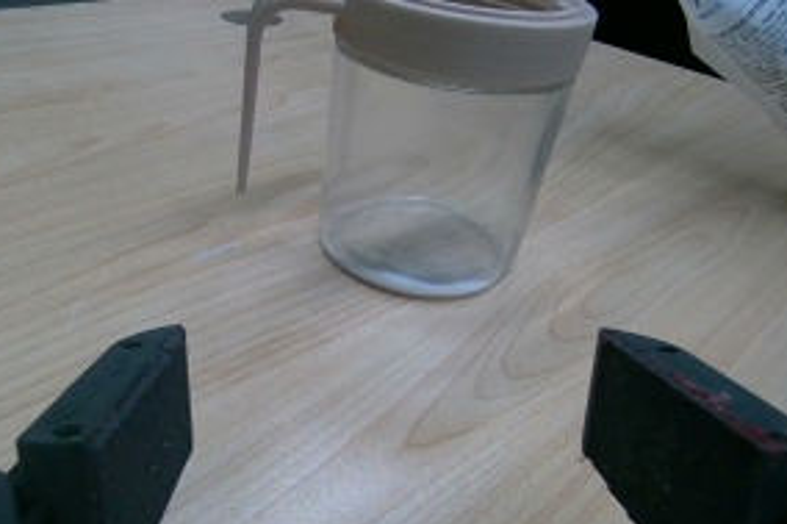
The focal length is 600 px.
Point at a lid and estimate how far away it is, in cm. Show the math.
Location: (483, 45)
Edge pixels: (342, 45), (588, 45)
Size in the image = 588 - 342 = 246 px
True size ≈ 7.1 cm
Depth = focal length · true size / size in the image = 600 · 7.1 / 246 = 17.3 cm
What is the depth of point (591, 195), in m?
0.29
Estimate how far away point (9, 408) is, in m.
0.16
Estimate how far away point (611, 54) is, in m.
0.51
